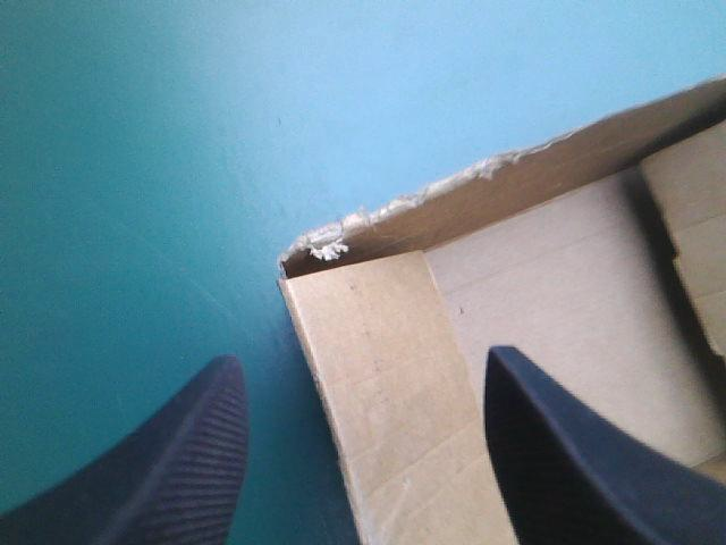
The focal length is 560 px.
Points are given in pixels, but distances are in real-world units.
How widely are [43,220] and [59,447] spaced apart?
130 millimetres

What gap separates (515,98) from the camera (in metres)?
0.36

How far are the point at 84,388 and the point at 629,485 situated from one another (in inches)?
12.46

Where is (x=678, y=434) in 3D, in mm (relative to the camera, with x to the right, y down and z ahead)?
(186, 111, 329)

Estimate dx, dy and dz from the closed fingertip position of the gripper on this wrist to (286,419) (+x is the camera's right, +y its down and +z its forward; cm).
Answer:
(-4.3, 6.9, 20.3)

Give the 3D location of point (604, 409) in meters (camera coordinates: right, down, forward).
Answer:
(0.142, 0.096, 0.329)

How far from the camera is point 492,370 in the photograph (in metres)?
0.11

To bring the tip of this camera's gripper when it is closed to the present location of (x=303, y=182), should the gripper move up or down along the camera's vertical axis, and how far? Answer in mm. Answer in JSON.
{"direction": "up", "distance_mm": 70}

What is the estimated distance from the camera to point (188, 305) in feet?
1.08

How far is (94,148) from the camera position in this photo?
1.129 ft

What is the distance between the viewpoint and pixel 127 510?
6.6 cm

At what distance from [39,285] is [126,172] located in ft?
0.27

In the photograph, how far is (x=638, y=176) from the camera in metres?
0.35

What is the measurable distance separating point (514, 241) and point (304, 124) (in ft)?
0.49

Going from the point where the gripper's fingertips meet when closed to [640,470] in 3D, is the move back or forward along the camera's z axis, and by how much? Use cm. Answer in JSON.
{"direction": "back", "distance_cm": 4.8}

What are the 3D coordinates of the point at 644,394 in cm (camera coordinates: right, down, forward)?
(16.7, 8.8, 33.2)

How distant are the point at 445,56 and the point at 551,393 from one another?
0.31 meters

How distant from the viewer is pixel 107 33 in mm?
359

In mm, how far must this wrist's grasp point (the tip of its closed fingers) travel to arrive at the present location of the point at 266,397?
219

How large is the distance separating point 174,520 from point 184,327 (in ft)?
0.86

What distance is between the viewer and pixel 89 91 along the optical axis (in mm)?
350

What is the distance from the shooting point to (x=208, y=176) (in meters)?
0.34
